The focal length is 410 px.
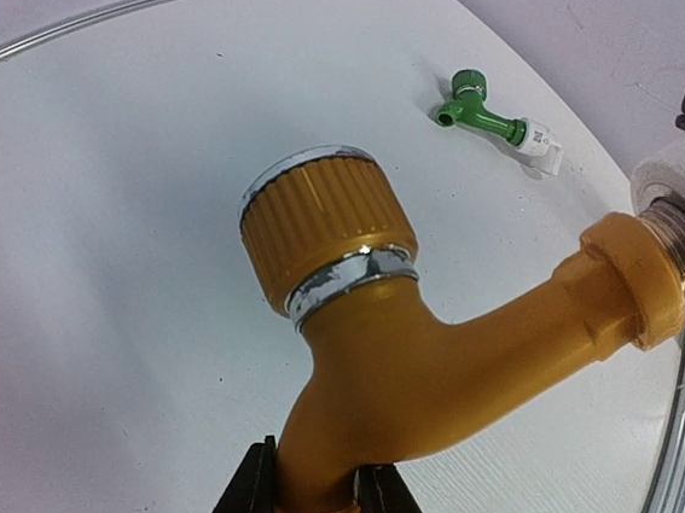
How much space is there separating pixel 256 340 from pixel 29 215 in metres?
0.16

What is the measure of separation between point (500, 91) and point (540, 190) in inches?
6.12

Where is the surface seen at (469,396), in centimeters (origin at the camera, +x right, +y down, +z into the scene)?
(2.3, 2.6, 7.0)

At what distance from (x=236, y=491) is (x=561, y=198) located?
18.18 inches

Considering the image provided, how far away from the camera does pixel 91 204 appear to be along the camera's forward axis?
22.2 centimetres

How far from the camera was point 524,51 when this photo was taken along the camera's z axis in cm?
57.0

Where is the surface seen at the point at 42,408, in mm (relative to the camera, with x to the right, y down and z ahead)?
(-156, 81, 166)

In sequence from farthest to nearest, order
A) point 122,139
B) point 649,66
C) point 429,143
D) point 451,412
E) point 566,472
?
point 649,66 > point 429,143 > point 566,472 > point 122,139 > point 451,412

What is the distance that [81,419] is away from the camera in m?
0.17

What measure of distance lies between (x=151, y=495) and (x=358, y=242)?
0.18 metres

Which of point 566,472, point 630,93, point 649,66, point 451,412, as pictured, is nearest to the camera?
point 451,412

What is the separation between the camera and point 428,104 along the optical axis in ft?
1.29

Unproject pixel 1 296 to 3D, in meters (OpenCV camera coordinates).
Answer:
(-0.193, 0.024, 0.177)

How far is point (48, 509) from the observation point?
0.473 ft

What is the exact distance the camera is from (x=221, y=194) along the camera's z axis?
0.26 m

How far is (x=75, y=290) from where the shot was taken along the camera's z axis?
0.20 metres

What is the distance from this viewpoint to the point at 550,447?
0.910ft

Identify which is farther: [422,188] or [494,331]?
[422,188]

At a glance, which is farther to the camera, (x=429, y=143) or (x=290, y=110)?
(x=429, y=143)

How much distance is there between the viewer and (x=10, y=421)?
154 mm

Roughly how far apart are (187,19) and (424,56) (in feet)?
0.88

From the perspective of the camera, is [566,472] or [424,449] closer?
[424,449]

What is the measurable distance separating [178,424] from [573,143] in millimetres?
572
